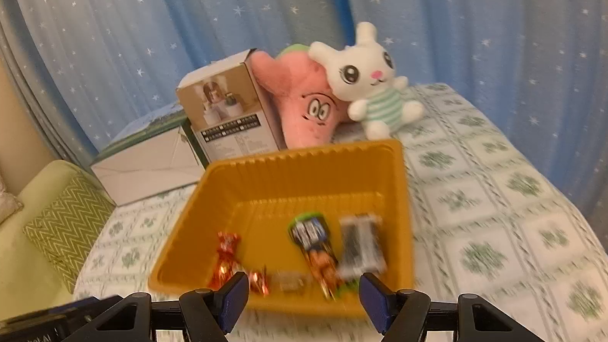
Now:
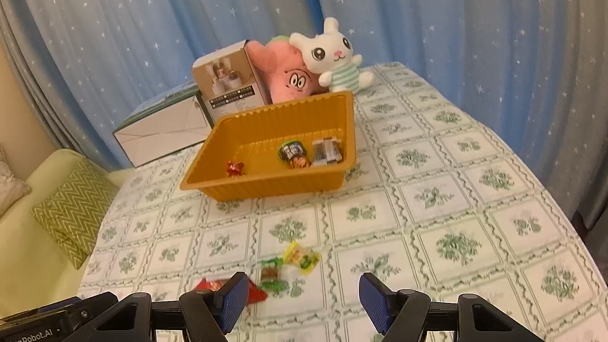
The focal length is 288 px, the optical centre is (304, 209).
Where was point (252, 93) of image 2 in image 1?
[257, 124]
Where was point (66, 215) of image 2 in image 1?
[58, 237]
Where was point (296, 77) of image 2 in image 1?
[317, 104]
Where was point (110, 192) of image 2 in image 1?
[105, 212]
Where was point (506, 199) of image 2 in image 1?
[592, 335]
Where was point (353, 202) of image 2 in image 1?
hidden
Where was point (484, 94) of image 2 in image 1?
[538, 127]
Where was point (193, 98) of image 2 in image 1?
[179, 129]
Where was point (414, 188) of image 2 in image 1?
hidden
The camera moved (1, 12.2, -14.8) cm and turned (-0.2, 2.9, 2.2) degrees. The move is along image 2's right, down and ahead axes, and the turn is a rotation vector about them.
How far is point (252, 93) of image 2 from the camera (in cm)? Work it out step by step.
Match in image 1: (257, 124)
Lens distortion: too large to triangulate
Depth ≈ 60.5 cm
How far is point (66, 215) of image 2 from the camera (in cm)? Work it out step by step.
Match in image 1: (58, 237)
Lens distortion: too large to triangulate
Depth ≈ 93.3 cm
